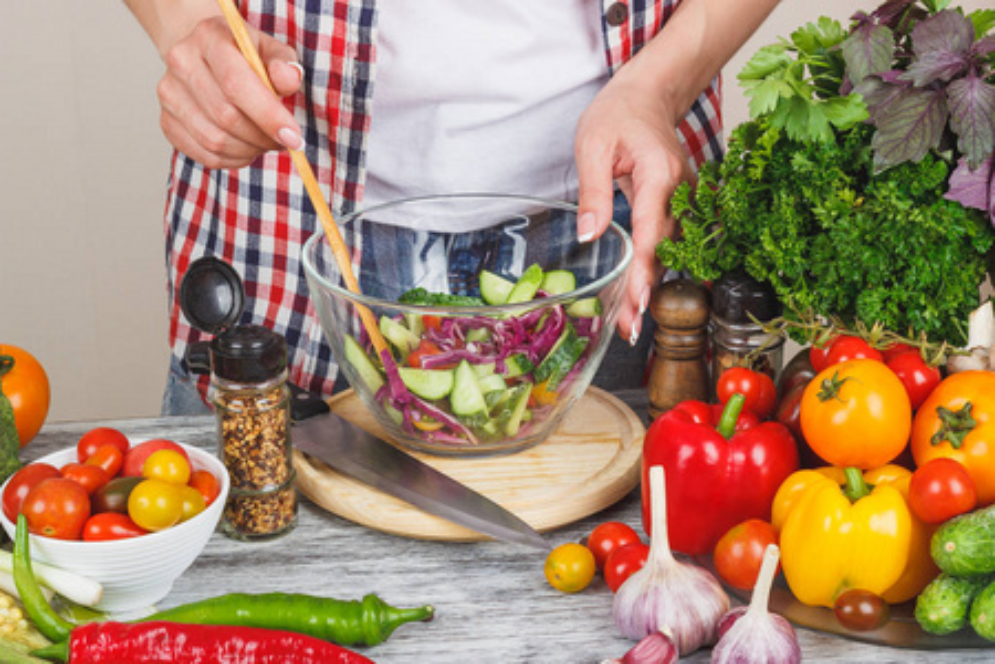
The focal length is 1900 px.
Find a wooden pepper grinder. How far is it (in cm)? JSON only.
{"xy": [679, 344], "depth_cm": 130.1}
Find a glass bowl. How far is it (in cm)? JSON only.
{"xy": [476, 333], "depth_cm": 122.5}
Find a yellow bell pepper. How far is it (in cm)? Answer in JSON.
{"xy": [841, 536], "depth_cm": 108.4}
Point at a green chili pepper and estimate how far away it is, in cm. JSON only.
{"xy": [301, 616], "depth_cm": 108.6}
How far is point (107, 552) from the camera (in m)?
1.092
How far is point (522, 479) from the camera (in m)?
1.255
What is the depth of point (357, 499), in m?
1.227
